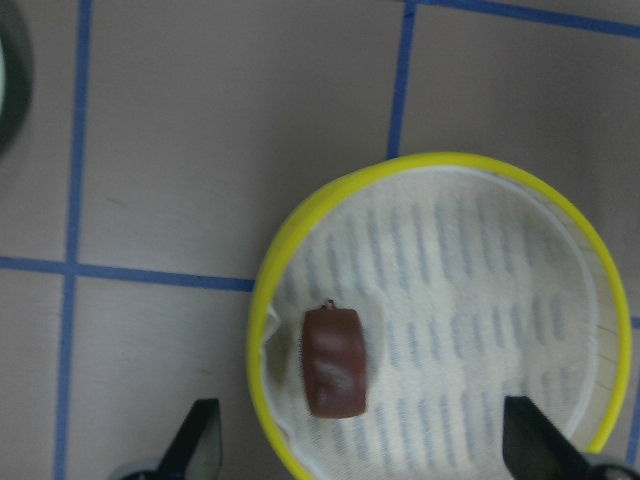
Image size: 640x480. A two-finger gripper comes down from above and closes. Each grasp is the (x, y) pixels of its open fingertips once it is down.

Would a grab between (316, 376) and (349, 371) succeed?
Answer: No

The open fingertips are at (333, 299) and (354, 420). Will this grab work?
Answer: Yes

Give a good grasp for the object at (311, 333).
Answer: [[283, 364], [379, 356]]

